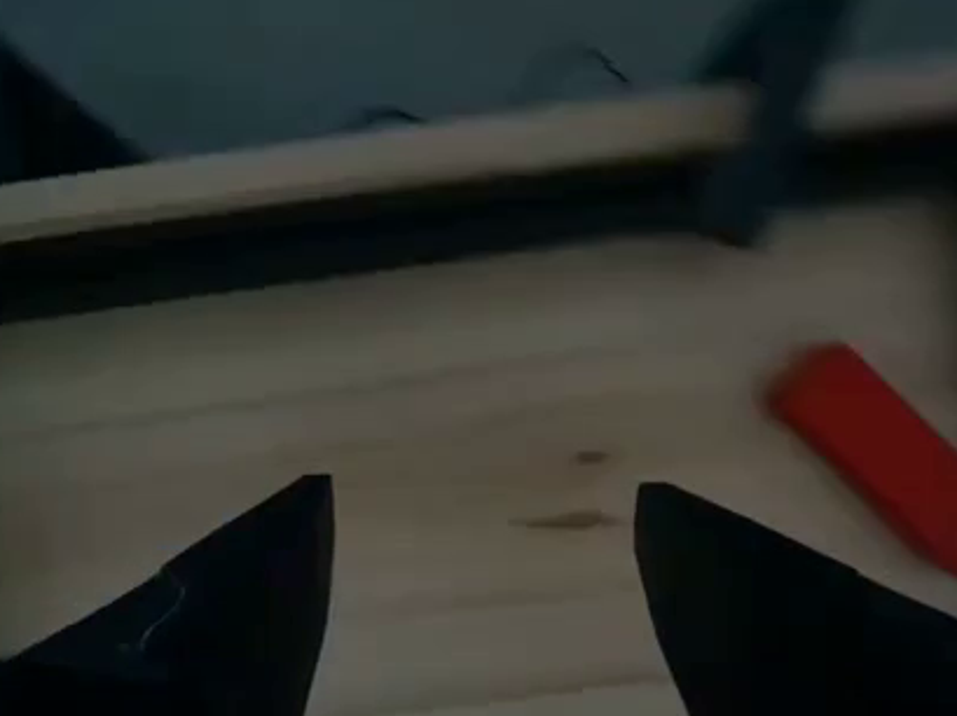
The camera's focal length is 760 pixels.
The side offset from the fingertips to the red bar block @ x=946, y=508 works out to 13.9 centimetres to the right.
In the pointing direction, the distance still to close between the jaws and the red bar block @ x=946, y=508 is 9.2 centimetres.
